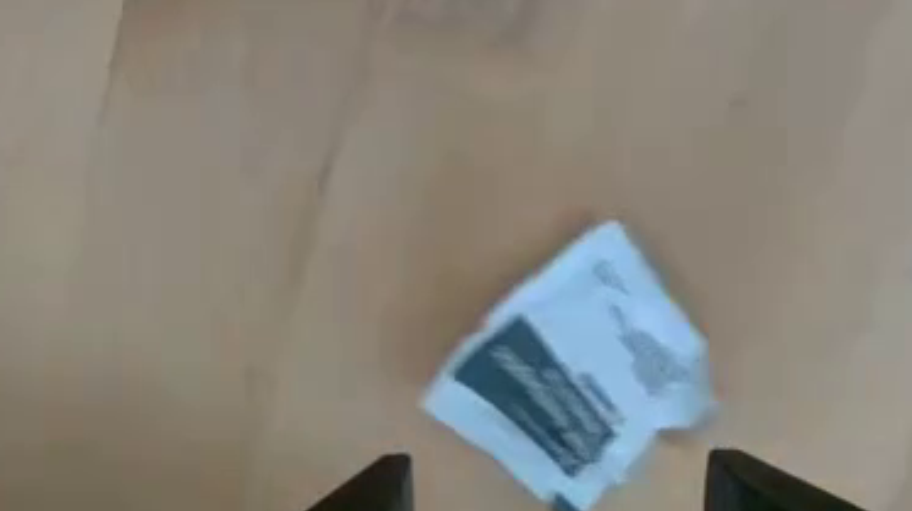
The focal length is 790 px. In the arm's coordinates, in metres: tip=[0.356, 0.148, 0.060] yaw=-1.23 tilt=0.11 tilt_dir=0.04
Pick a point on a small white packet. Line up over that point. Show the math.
Small white packet: pixel (575, 377)
Where the gripper would land: (522, 366)
Offset right in the image ≈ 0.011 m
Offset up in the image ≈ -0.003 m
Image right, in the arm's axes = (cos(yaw), sin(yaw)) = (cos(-1.23), sin(-1.23)) = (0.334, -0.942)
Image up, in the arm's axes = (-sin(yaw), cos(yaw)) = (0.942, 0.334)
Move = offset right × image right + offset up × image up = 0.011 × (0.334, -0.942) + (-0.003) × (0.942, 0.334) = (0.001, -0.011) m
Goal = tip + move = (0.356, 0.148) + (0.001, -0.011) = (0.357, 0.137) m
Length of the move = √(0.001² + (-0.011)²) = 0.011 m
Lined up before the move (within 0.02 m)? 0.011 < 0.02, so yes
